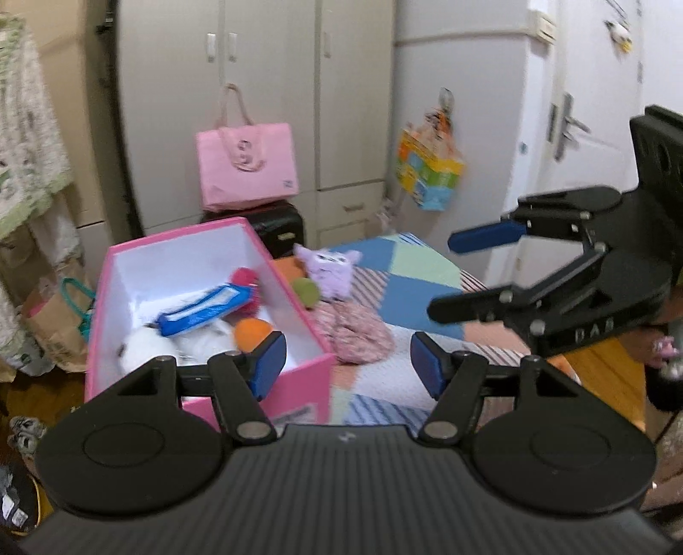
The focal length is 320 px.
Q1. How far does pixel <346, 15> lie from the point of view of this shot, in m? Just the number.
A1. 0.938

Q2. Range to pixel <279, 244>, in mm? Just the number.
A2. 1027

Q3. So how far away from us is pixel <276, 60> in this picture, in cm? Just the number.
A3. 92.4

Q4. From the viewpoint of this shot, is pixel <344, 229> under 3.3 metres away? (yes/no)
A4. yes

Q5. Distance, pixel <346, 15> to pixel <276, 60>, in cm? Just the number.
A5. 34.0

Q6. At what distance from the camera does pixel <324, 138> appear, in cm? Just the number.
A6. 117.1

